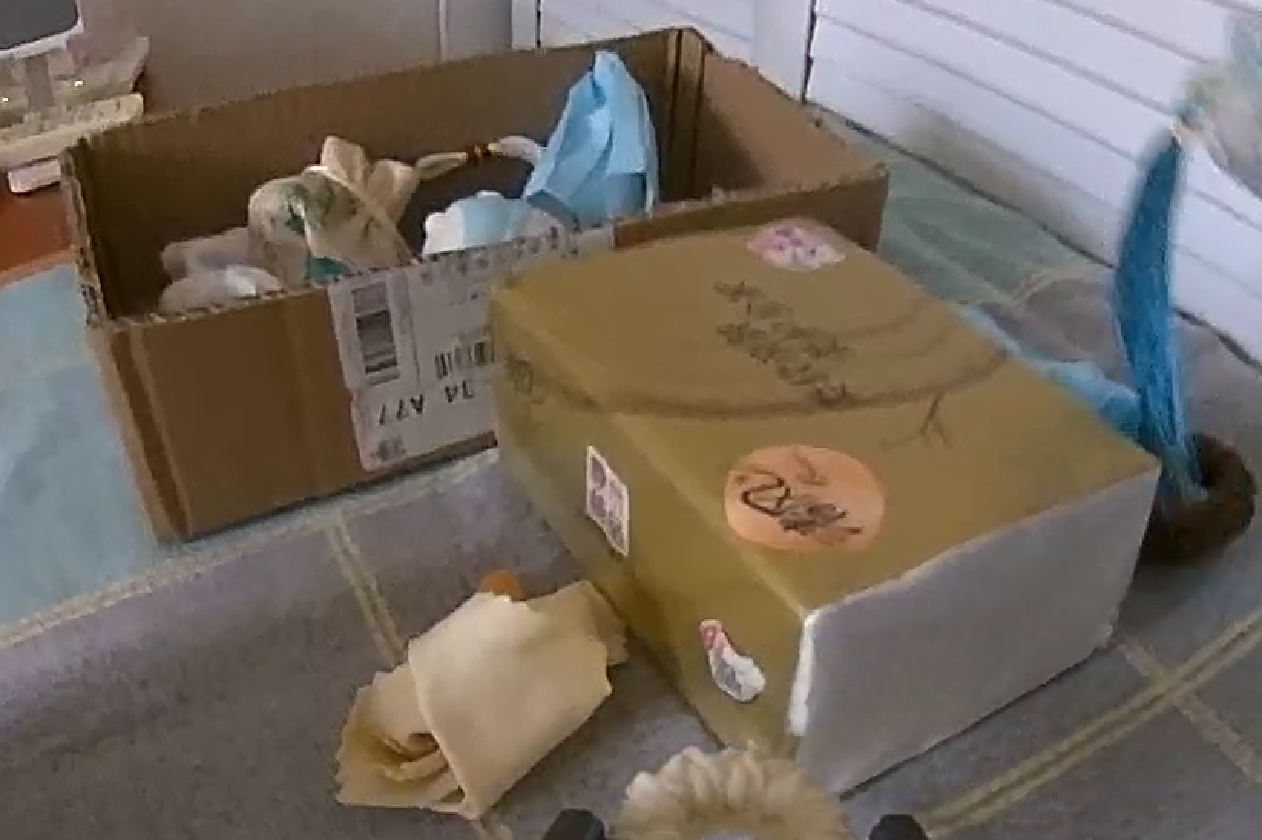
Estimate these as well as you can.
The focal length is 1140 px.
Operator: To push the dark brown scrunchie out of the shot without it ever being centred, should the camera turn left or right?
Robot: left
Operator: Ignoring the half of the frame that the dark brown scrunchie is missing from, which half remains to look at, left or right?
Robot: right
